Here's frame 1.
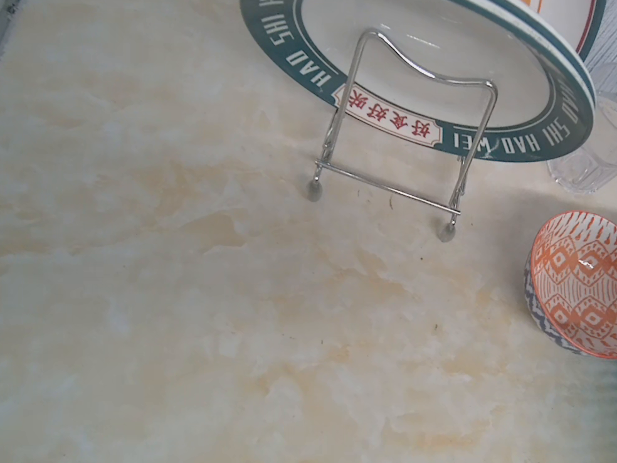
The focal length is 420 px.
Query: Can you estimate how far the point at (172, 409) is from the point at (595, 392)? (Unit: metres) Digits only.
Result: 0.310
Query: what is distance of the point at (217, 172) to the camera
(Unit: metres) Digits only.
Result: 0.356
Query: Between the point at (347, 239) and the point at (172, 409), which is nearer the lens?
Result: point at (172, 409)
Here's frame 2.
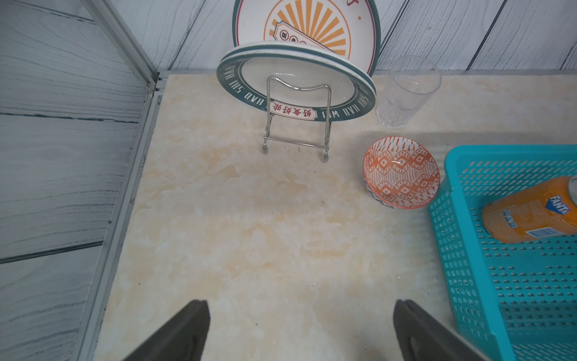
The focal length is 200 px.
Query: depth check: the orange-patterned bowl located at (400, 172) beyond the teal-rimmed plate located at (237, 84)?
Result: yes
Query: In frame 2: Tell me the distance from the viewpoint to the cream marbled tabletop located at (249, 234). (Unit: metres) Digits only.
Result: 0.321
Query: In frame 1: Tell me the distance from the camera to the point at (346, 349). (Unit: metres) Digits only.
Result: 0.299
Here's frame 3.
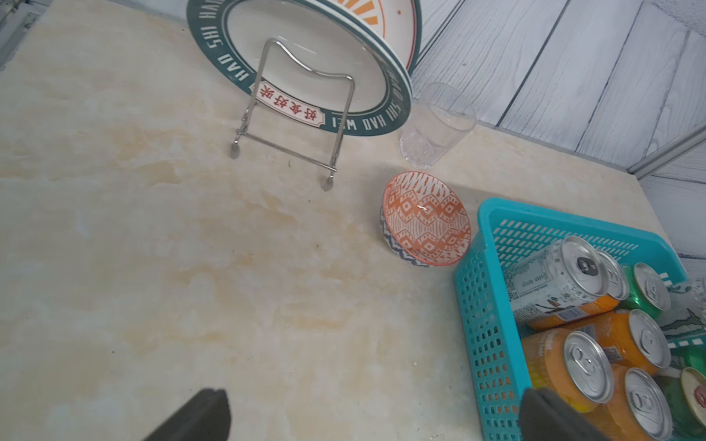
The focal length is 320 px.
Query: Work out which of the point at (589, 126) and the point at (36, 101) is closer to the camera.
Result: point at (36, 101)
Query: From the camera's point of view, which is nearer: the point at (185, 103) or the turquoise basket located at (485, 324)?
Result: turquoise basket located at (485, 324)
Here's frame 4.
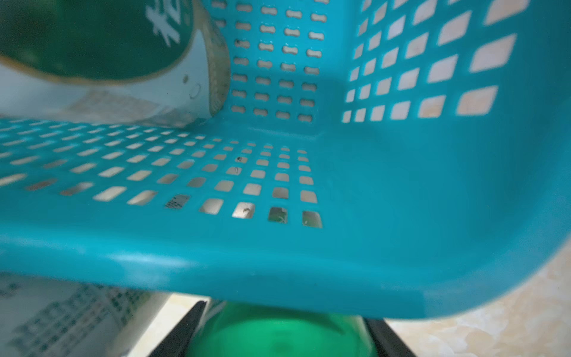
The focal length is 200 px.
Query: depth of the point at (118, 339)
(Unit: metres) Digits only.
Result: 0.074
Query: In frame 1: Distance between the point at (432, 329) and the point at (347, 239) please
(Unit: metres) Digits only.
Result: 0.093
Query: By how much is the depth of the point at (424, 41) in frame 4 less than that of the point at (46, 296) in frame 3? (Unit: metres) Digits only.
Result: 0.184
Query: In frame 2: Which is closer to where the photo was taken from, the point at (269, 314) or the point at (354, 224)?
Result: point at (269, 314)
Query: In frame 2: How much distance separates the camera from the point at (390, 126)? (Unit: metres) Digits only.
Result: 0.394
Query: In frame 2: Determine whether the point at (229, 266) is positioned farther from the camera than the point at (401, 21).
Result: no
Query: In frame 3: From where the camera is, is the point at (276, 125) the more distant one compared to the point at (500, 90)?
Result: no
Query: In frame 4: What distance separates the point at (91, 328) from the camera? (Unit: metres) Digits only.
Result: 0.067
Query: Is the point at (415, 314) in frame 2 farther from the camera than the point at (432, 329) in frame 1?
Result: no
